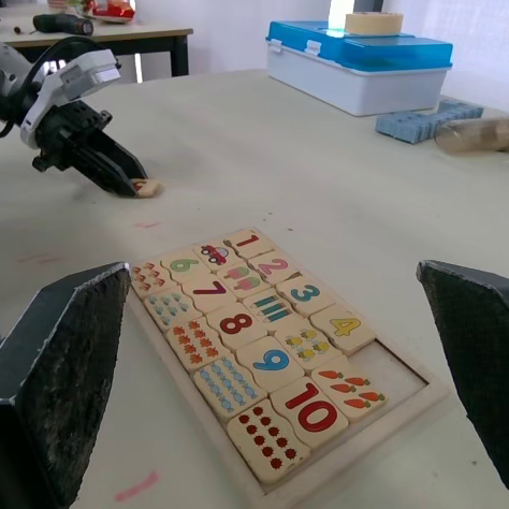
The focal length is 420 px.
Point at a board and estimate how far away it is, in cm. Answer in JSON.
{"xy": [282, 337], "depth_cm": 26.0}
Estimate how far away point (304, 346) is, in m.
0.255
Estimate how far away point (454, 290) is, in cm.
8.7
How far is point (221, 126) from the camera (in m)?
0.590
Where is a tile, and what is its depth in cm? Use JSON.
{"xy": [266, 441], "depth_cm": 20.5}
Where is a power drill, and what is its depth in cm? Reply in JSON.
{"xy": [66, 23], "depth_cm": 127.9}
